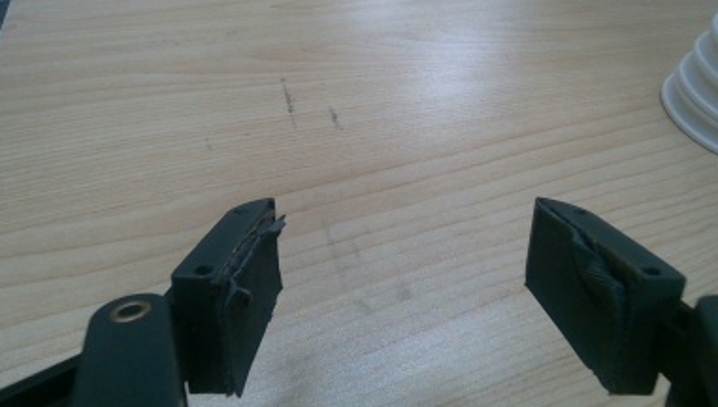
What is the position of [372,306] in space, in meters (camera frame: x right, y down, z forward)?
(0.005, 0.038, 0.152)

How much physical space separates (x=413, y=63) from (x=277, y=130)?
0.098 meters

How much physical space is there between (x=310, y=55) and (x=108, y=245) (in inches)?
6.01

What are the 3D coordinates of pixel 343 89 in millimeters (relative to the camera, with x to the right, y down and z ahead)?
(-8, -64, 228)

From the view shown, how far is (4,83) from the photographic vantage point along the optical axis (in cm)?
21.5

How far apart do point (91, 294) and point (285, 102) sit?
0.126 m

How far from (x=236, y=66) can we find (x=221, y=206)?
0.329ft

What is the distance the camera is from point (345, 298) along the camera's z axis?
15.3cm

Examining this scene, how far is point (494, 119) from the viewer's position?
220mm

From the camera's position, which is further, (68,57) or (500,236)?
(68,57)

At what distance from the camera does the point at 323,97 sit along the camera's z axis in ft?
0.733

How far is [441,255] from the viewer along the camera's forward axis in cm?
16.7

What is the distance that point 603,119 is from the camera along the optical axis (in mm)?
226

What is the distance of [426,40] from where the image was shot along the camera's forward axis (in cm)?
26.4

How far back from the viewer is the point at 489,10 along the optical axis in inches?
11.48

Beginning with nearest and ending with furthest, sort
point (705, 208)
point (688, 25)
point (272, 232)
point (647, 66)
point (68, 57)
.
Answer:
point (272, 232) < point (705, 208) < point (68, 57) < point (647, 66) < point (688, 25)

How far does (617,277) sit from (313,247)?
0.374 feet

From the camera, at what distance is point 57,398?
61mm

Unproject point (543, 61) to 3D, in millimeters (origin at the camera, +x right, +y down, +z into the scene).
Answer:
(117, -90, 257)

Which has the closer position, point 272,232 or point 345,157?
point 272,232

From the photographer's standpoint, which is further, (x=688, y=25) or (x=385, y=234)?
(x=688, y=25)

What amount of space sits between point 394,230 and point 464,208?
0.035m

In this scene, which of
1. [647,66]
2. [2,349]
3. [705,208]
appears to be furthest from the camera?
[647,66]
